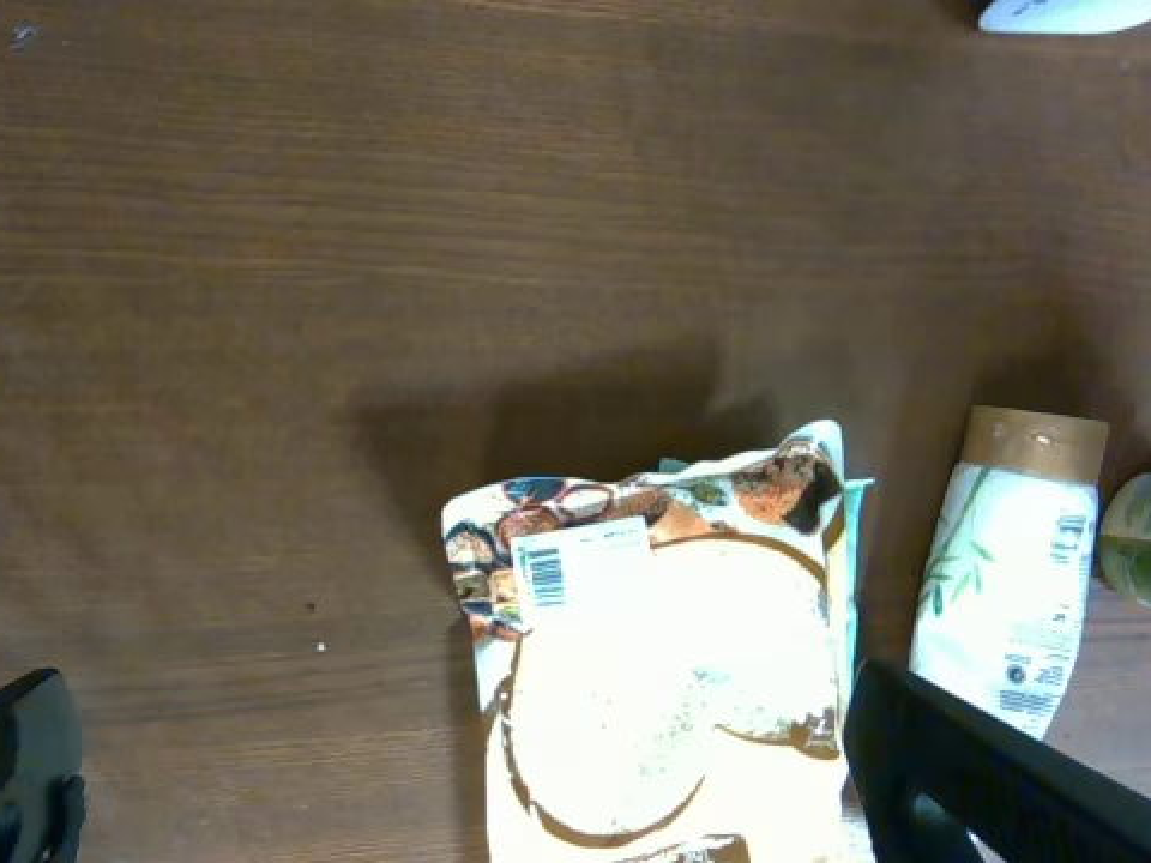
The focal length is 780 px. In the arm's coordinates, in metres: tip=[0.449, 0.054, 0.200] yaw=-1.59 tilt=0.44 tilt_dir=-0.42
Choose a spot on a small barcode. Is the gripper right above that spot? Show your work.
Small barcode: at (543, 562)
Going straight down, the gripper lands at: (362, 493)
Gap right in the image ≈ 0.061 m
Gap up in the image ≈ -0.021 m
Image right, in the arm's axes = (cos(yaw), sin(yaw)) = (cos(-1.59), sin(-1.59)) = (-0.019, -1.000)
Image up, in the arm's axes = (-sin(yaw), cos(yaw)) = (1.000, -0.019)
Move = gap right × image right + gap up × image up = 0.061 × (-0.019, -1.000) + (-0.021) × (1.000, -0.019) = (-0.022, -0.061) m
Target = tip + move = (0.449, 0.054) + (-0.022, -0.061) = (0.427, -0.007) m
Distance to move = √((-0.022)² + (-0.061)²) = 0.065 m
Lined up (within 0.02 m)? 0.065 ≥ 0.02, so no
